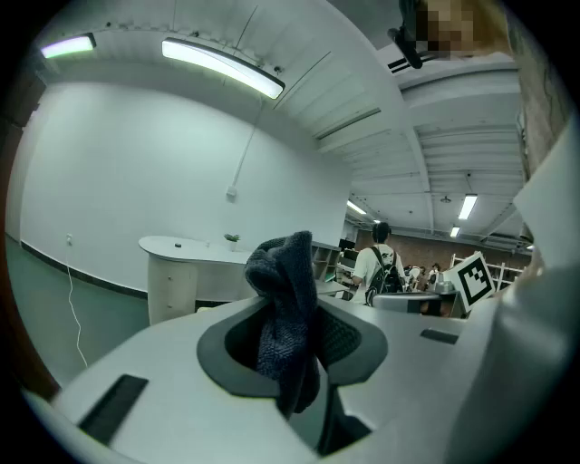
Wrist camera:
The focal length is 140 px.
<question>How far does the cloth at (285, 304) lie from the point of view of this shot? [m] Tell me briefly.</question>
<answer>Somewhere near 0.08 meters.</answer>
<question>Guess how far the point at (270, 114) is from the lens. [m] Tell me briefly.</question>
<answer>I'd estimate 1.46 meters.</answer>
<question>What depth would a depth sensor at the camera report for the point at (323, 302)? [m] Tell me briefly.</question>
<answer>Estimated at 0.09 meters.</answer>
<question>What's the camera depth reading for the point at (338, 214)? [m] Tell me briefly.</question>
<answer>2.37 meters or so.</answer>
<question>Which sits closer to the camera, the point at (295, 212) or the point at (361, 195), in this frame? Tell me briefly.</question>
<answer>Pretty sure it's the point at (295, 212).</answer>
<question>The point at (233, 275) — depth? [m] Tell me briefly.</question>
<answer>Estimated at 1.48 meters.</answer>
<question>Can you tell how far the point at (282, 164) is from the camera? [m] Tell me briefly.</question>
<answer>It's 1.65 meters away.</answer>
